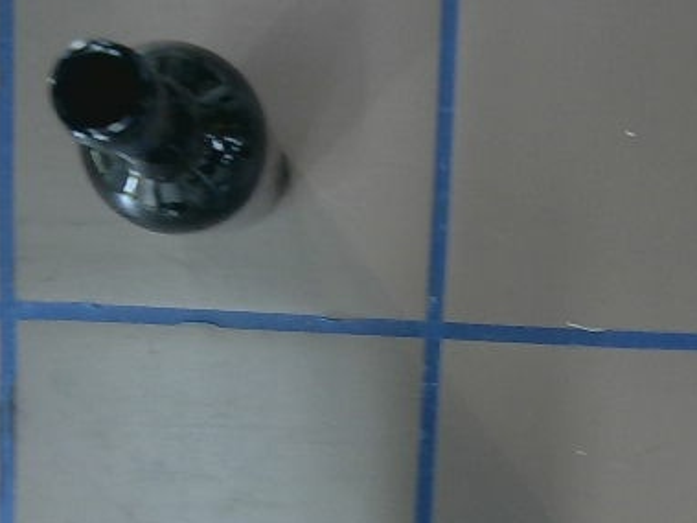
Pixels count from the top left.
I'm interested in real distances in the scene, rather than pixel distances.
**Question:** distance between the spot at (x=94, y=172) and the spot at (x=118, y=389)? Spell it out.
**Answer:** Nineteen centimetres

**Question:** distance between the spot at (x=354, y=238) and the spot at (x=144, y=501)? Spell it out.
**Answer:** Nineteen centimetres

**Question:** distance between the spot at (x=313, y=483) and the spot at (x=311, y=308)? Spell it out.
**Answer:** Ten centimetres

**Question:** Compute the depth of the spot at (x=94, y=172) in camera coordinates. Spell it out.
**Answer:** Thirty-two centimetres

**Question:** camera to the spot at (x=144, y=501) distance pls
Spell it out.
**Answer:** Forty-eight centimetres

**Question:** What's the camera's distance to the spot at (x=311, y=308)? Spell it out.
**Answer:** Forty-eight centimetres

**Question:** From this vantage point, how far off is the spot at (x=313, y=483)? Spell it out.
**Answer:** Forty-eight centimetres

